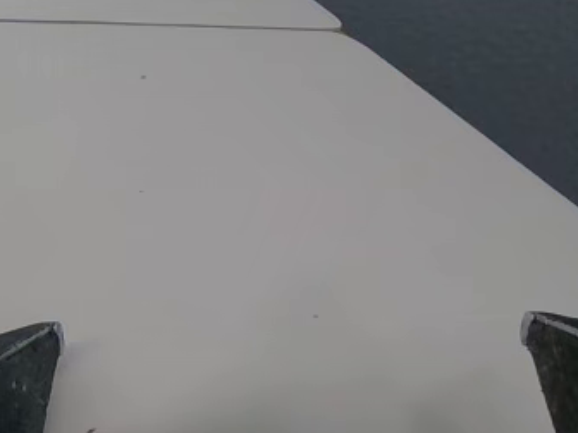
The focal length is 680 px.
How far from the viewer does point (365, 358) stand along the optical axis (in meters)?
0.13

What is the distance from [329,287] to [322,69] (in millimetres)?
127

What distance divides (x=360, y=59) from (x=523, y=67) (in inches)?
7.72

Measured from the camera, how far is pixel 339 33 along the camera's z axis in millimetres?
293

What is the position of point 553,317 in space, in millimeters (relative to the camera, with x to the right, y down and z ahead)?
(39, 15, 102)

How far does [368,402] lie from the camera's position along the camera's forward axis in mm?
123

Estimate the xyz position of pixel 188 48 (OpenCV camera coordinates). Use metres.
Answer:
(-0.034, -0.055, 0.225)

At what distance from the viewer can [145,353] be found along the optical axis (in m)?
0.11

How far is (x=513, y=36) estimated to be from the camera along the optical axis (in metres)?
0.43

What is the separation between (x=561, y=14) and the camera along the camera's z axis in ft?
1.34

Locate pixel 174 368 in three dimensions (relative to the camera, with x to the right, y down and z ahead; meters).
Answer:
(-0.020, 0.026, 0.113)

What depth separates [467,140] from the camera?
0.24 metres

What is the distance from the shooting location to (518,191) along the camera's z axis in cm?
22.5

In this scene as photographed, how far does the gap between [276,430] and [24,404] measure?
0.144 ft

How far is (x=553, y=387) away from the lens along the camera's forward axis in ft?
0.32

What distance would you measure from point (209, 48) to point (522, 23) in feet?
0.85
